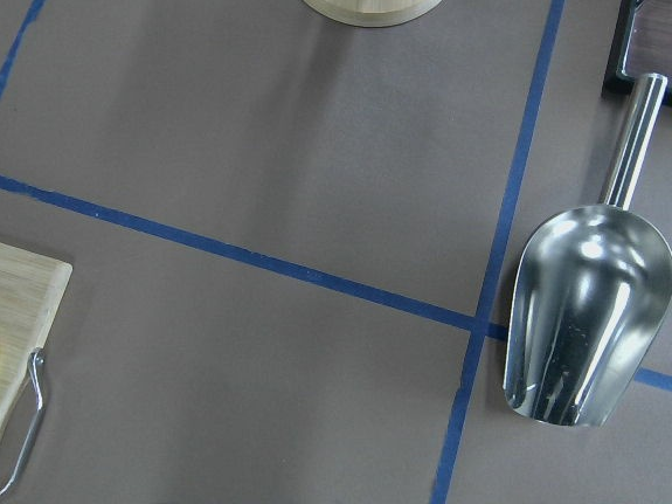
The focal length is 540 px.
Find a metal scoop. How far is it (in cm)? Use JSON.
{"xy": [593, 292], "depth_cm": 34.2}
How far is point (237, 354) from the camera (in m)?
0.375
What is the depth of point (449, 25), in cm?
42.3
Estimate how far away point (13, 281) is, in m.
0.375
